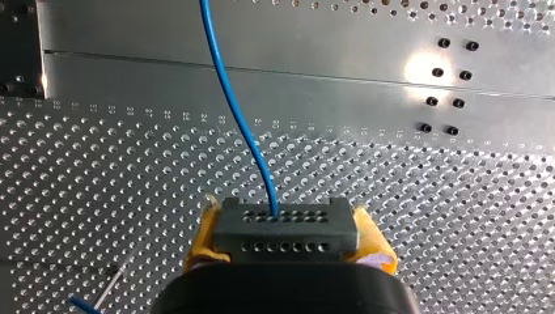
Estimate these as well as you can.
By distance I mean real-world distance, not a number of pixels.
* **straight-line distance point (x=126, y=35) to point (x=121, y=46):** 1.2 cm
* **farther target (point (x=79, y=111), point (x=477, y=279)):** point (x=477, y=279)
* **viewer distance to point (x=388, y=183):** 46.1 cm
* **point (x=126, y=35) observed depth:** 40.9 cm
